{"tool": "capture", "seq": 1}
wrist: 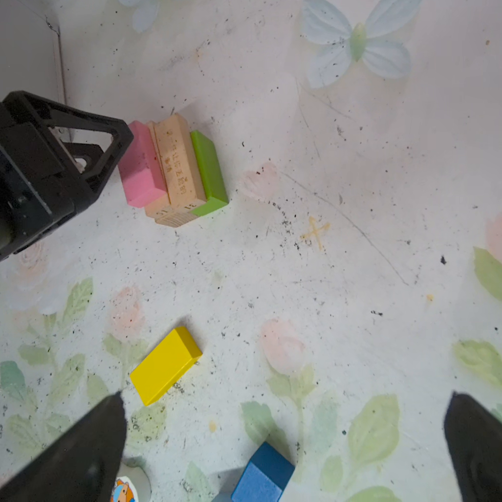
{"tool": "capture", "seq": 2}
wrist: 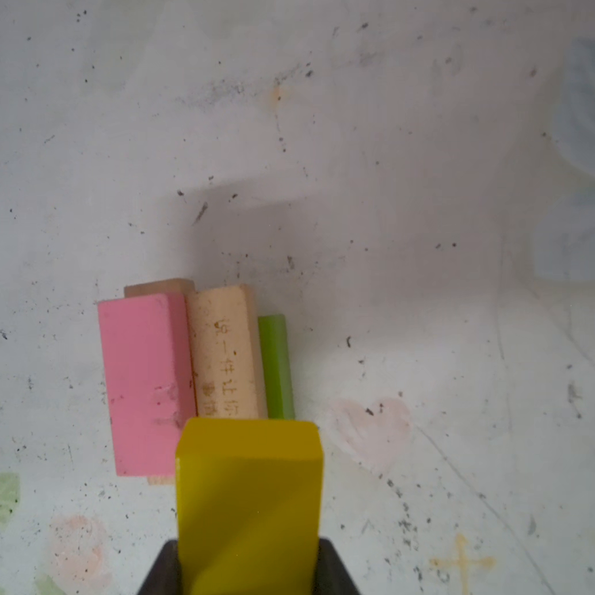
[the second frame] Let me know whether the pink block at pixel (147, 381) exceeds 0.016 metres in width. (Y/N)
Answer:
Y.
